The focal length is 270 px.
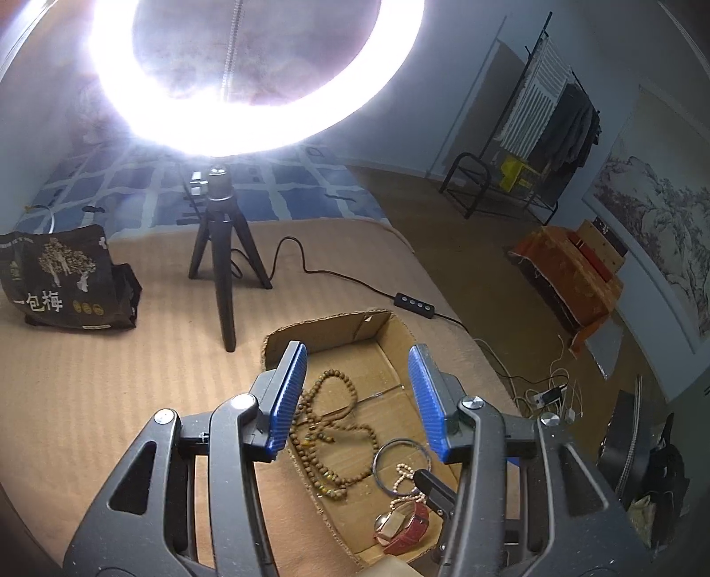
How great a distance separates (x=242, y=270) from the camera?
387 mm

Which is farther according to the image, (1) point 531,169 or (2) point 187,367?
(1) point 531,169

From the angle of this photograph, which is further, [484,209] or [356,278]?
[484,209]

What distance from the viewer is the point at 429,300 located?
480mm

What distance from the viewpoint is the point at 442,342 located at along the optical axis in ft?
1.345

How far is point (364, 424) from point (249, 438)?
24.4 centimetres

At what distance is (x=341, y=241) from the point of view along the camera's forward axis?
51.2 centimetres

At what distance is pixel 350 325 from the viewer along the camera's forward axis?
1.059ft

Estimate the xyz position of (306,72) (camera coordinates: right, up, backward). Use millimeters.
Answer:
(-37, 156, -159)

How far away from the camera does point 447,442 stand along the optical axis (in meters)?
0.064

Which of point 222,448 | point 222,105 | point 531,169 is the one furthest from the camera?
point 531,169

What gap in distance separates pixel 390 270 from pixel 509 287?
1.074m

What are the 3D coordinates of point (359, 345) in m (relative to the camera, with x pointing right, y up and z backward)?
(0.004, -0.085, -0.352)

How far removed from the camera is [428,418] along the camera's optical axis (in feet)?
0.262

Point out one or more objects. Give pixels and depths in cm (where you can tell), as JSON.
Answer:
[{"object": "black tripod", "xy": [222, 266], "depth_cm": 25.6}, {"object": "dark printed bag", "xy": [62, 284]}, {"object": "wooden beads", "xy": [329, 435], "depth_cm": 25.7}]

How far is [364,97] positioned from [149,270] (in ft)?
1.205

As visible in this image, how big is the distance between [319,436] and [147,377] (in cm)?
20.7

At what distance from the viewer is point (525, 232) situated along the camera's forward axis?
6.627ft
